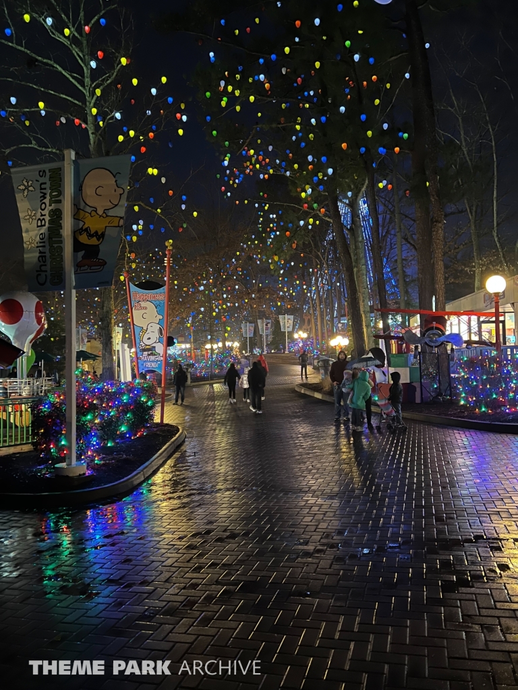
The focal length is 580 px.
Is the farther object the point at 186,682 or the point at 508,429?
the point at 508,429

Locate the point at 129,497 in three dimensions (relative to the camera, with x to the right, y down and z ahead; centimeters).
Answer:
(-180, 213, 802)

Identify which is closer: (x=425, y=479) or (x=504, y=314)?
(x=425, y=479)

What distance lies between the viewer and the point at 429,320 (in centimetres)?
1941

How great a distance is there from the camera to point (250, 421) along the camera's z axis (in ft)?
54.6

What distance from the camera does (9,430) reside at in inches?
508

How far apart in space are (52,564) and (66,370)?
363cm

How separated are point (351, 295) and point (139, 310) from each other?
1209cm

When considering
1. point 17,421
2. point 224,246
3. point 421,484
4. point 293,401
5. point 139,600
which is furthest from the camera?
point 224,246

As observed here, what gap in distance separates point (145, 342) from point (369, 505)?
898cm

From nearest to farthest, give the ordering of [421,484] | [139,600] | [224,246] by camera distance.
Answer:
[139,600] → [421,484] → [224,246]

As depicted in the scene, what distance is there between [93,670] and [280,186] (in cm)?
3027

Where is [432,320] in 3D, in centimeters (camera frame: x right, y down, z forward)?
(587, -84, 1952)

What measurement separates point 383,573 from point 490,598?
867 mm

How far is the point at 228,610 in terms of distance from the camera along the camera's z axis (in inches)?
165

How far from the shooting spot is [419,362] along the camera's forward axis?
18531 mm

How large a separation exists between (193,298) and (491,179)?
2204 centimetres

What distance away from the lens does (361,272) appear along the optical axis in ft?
86.1

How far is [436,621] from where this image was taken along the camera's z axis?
3885mm

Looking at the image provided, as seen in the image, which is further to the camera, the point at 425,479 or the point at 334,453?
the point at 334,453

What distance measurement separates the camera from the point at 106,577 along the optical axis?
16.2ft

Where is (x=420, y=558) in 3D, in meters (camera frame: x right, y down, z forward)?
(1.43, 1.89, 5.07)

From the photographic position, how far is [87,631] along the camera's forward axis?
13.0ft
